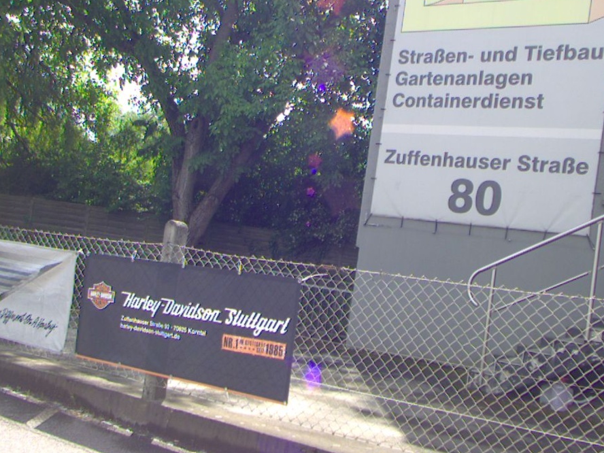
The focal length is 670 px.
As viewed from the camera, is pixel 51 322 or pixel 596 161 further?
pixel 596 161

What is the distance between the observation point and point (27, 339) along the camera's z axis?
18.1ft

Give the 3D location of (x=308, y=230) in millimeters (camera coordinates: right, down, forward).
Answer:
(169, 119, 16854)

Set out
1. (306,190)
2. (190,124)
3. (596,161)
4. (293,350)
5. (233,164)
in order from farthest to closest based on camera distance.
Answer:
(190,124) → (306,190) → (233,164) → (596,161) → (293,350)

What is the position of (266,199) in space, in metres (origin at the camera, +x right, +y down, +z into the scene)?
(-1.11, -0.79, 20.86)

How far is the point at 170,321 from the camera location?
189 inches

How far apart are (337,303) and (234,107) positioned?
17.8 ft

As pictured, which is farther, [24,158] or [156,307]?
[24,158]

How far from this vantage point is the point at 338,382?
7202 millimetres

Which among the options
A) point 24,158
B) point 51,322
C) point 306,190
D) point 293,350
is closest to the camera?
point 293,350

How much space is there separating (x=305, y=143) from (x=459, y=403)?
29.8 ft

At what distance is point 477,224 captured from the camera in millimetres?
9079

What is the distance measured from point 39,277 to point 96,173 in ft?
46.5

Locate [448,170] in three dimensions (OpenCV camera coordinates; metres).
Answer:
(2.03, -0.74, 9.39)

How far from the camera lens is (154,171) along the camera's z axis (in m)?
19.9

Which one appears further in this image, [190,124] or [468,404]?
[190,124]

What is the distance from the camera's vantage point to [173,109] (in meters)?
17.2

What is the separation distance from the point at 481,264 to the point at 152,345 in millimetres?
5429

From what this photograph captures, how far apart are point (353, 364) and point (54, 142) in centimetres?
1614

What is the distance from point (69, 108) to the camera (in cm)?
2219

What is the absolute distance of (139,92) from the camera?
54.4 feet

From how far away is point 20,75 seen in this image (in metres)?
22.5

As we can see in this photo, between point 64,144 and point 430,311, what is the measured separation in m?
16.9
